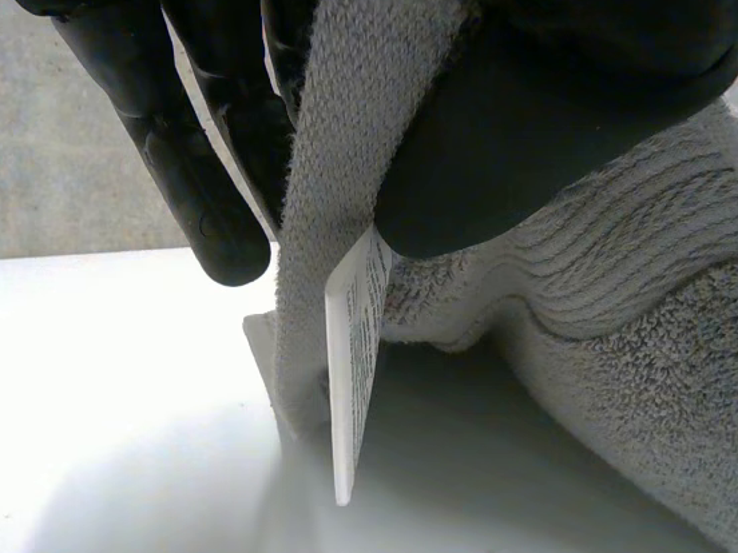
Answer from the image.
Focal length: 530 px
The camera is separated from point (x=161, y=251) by 62 cm.
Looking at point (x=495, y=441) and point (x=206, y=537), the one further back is point (x=495, y=441).
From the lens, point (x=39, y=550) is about 21 cm away.
